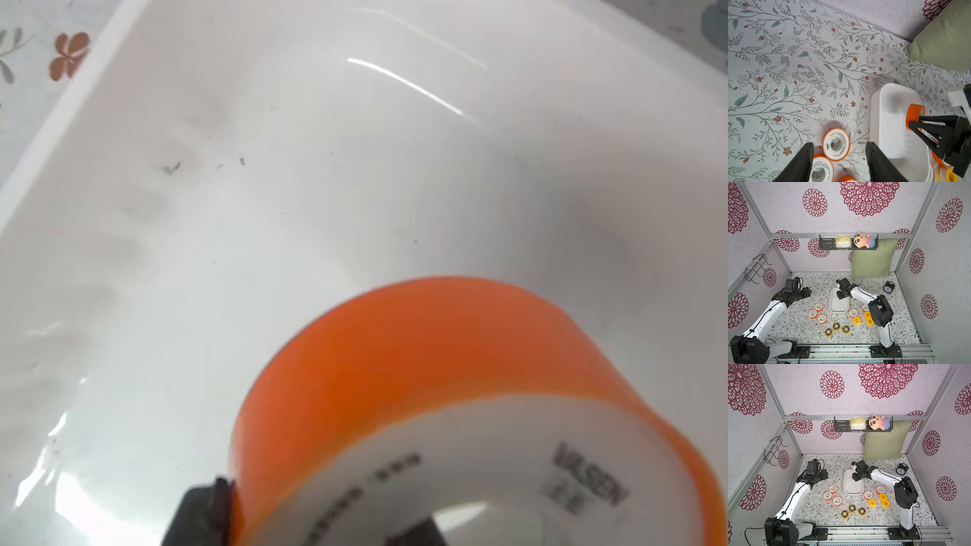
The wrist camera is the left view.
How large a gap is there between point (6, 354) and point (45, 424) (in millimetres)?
43

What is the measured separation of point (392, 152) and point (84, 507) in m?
0.138

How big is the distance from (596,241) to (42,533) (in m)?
0.185

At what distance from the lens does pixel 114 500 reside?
7.45 inches

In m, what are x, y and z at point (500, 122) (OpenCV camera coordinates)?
(0.039, -0.042, 0.180)

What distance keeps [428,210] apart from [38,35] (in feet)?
0.469

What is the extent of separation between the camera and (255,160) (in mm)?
183

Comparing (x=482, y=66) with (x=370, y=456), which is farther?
(x=482, y=66)

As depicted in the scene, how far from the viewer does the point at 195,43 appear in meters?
0.142

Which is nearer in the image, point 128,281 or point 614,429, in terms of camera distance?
point 614,429

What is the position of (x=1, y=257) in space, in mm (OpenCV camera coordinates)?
(-80, -3, 127)

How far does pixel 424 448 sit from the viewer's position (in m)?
0.080

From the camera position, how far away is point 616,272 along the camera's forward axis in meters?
0.181

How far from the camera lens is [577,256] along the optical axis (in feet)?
0.595

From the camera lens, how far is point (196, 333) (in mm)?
186

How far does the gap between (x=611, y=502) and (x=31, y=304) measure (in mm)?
132

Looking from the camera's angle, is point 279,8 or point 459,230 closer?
point 279,8

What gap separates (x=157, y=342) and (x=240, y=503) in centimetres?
11.0

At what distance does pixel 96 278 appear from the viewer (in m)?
0.171

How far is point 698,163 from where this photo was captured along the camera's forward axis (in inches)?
5.03

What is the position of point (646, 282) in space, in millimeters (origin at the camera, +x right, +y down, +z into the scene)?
(77, 1, 181)

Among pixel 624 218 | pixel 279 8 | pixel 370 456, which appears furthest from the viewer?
pixel 624 218

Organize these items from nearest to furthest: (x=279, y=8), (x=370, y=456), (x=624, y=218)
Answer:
(x=370, y=456), (x=279, y=8), (x=624, y=218)
